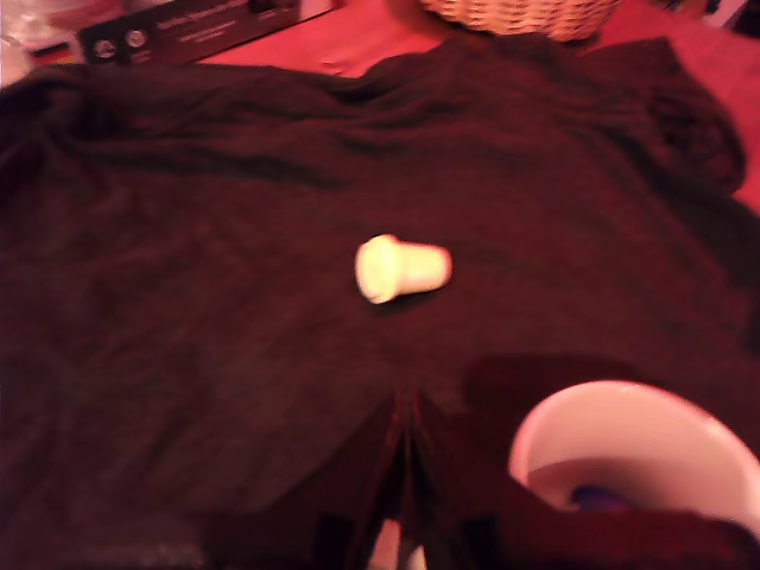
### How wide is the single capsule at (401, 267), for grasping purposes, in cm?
3.2 cm

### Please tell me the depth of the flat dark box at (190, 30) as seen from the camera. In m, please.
0.435 m

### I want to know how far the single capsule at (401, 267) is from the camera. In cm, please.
28.5 cm

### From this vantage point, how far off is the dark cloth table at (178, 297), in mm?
292 mm

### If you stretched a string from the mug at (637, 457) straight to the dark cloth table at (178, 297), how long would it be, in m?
0.232 m

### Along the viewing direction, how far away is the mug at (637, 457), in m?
0.202 m

